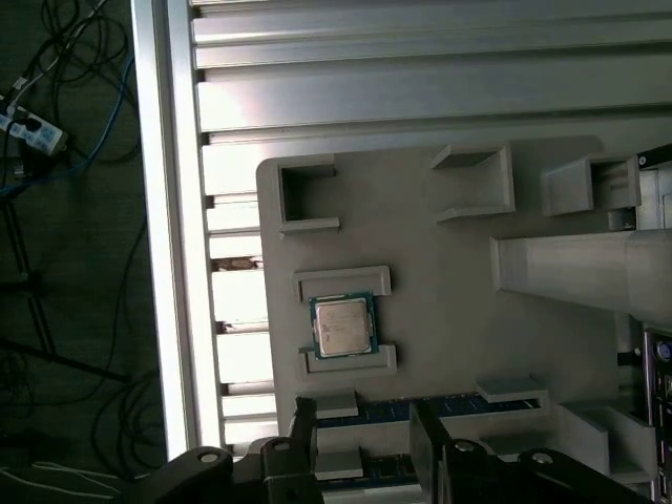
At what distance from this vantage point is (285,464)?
96 millimetres

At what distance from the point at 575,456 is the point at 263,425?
195mm

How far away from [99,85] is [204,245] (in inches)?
42.53

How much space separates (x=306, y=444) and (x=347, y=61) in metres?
0.230

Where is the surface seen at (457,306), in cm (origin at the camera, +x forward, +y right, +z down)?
(25.9, 7.5, 3.0)

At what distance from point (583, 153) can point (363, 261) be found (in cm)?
15.5

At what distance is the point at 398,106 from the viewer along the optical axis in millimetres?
262

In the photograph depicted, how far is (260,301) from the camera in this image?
0.264m

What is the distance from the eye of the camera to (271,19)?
0.852 feet

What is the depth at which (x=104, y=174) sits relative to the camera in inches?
43.04

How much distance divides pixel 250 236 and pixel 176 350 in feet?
0.282

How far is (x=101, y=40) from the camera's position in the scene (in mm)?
1076

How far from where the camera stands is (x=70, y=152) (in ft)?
3.578

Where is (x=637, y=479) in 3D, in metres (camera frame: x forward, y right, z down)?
(0.231, 0.169, 0.124)

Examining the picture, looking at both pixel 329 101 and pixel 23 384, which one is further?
pixel 23 384

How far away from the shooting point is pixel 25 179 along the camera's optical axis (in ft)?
3.419

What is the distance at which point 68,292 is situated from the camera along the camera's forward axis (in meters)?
1.102

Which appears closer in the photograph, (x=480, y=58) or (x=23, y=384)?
(x=480, y=58)

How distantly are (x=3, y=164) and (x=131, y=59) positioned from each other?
0.417m

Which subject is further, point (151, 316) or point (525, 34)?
point (151, 316)

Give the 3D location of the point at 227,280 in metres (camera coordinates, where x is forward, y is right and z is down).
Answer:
(0.264, -0.069, 0.015)
